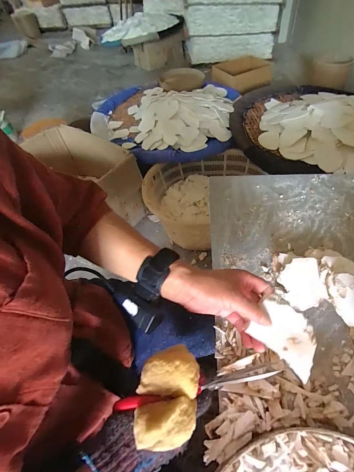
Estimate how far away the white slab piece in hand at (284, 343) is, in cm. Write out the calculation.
Endpoints: (249, 323), (309, 376)
Real span ≈ 9.9 cm
Apparent span = sqrt((309 - 249)^2 + (376 - 323)^2) = 80 px
Focal length ≈ 250 px
Distance = focal length * real span / apparent span = 250 * 9.9 / 80 = 30.9 cm
